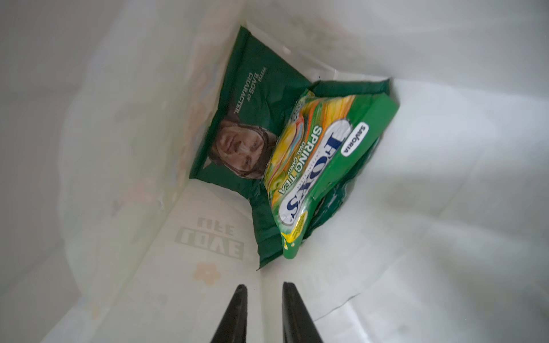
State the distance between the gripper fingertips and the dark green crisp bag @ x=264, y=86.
My estimate: 222 millimeters.
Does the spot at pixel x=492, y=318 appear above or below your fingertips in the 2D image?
The spot at pixel x=492, y=318 appears below the fingertips in the 2D image.
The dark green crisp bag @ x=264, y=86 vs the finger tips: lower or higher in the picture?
In the picture, the dark green crisp bag @ x=264, y=86 appears higher than the finger tips.
